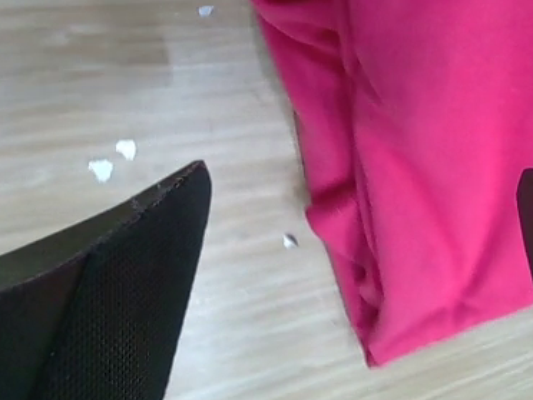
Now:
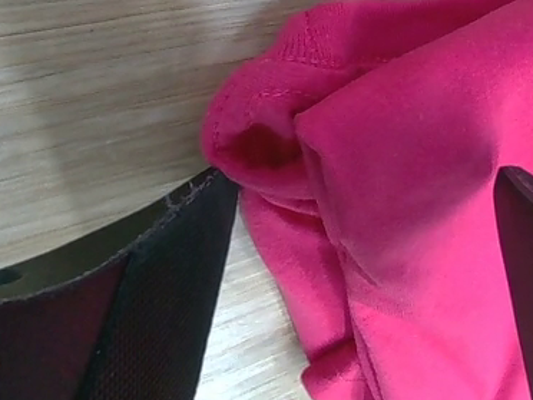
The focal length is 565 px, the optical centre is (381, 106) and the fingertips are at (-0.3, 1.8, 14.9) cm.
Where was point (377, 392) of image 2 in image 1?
[371, 240]
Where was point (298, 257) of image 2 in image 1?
[314, 91]
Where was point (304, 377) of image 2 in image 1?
[307, 213]
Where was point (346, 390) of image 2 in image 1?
[342, 229]
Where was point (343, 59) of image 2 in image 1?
out of view
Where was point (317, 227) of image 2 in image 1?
[333, 65]
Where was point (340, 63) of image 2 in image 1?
out of view
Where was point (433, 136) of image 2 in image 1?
out of view
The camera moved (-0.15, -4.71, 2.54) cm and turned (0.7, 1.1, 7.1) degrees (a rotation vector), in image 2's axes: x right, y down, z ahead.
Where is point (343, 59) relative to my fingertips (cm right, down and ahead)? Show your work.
In image 1: out of view, so can't triangulate
Estimated depth ≈ 14.5 cm
Right of the camera = (x − centre x) × depth / focal length = (343 − 381) × 14.5 / 565 = -1.0 cm
Down from the camera = (y − centre y) × depth / focal length = (59 − 106) × 14.5 / 565 = -1.2 cm
Offset = (right, down, depth) − fingertips = (-1.0, -1.2, 14.5) − (-0.3, 1.8, 14.9) = (-0.7, -3.0, -0.4) cm
Is that point where the fingertips would close? no
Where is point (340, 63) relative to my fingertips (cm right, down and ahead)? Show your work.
In image 1: out of view, so can't triangulate
Estimated depth ≈ 14.5 cm
Right of the camera = (x − centre x) × depth / focal length = (340 − 381) × 14.5 / 565 = -1.1 cm
Down from the camera = (y − centre y) × depth / focal length = (63 − 106) × 14.5 / 565 = -1.1 cm
Offset = (right, down, depth) − fingertips = (-1.1, -1.1, 14.5) − (-0.3, 1.8, 14.9) = (-0.8, -2.9, -0.4) cm
Is that point where the fingertips would close? no
